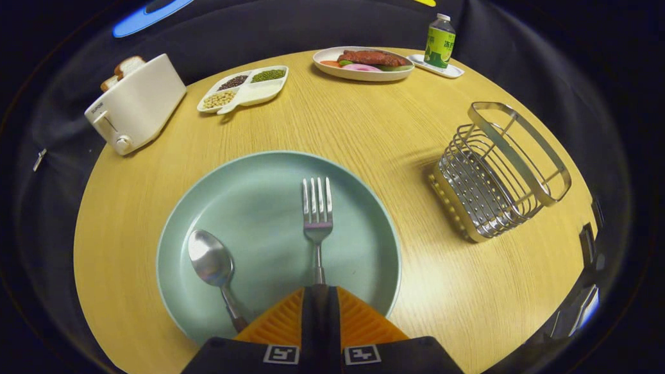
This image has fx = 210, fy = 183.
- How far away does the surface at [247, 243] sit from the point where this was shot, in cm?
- 16.0 cm
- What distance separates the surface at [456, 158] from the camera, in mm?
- 165 mm
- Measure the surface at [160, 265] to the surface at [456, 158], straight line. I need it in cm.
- 27.7 cm
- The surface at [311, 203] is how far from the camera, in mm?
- 178 mm
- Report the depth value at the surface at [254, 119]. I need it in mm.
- 270 mm
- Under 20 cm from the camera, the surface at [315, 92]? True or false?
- False
